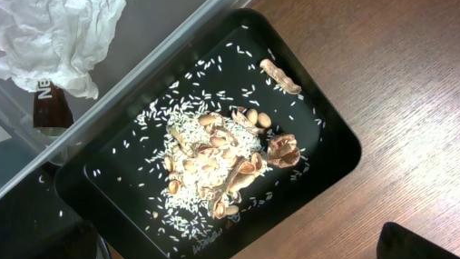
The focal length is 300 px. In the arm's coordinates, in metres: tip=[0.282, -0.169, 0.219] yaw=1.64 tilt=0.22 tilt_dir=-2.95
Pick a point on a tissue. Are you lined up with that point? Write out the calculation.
Tissue: at (44, 7)
Going straight down, the gripper lands at: (242, 116)
Error right in the picture: about -0.162 m
Error up in the picture: about 0.099 m
Picture right, in the arm's axes = (cos(yaw), sin(yaw)) = (cos(1.64), sin(1.64)) = (-0.069, 0.998)
Picture up, in the arm's axes = (-sin(yaw), cos(yaw)) = (-0.998, -0.069)
Move = error right * picture right + error up * picture up = -0.162 * (-0.069, 0.998) + 0.099 * (-0.998, -0.069) = (-0.088, -0.169) m
Goal = tip + move = (0.282, -0.169) + (-0.088, -0.169) = (0.194, -0.338) m
Length of the move = sqrt((-0.088)^2 + (-0.169)^2) = 0.191 m
Lined up (within 0.02 m)? 0.191 >= 0.02, so no
